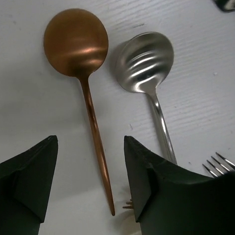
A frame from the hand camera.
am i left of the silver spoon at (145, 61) yes
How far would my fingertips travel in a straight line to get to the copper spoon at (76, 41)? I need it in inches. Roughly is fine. The copper spoon at (76, 41) sits 3 inches from the gripper's fingertips.
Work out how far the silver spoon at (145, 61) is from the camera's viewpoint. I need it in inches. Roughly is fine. From where the picture was taken, the silver spoon at (145, 61) is about 6 inches away.
